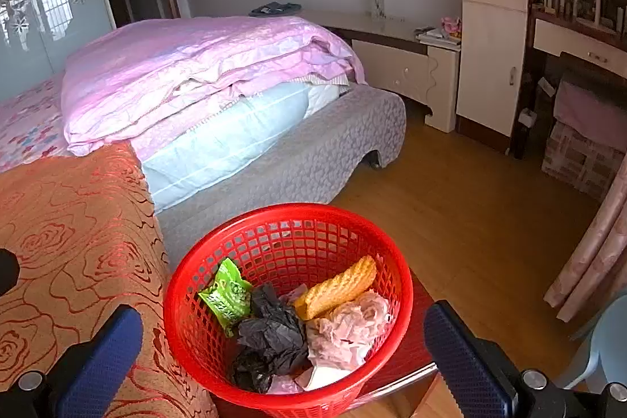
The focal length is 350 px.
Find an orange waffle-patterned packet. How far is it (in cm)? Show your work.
Pixel: (340, 285)
Edges: (297, 314), (377, 267)
Size in the image = √((377 − 297)² + (314 − 267)²) = 93 px
Real size ≈ 8.5 cm
Distance = focal length × real size ÷ size in the image = 350 × 8.5 ÷ 93 = 32.0 cm
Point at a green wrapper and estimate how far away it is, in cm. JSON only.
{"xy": [228, 295], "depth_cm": 33.4}
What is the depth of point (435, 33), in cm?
127.7
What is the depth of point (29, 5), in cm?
234.6
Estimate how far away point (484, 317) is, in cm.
75.5
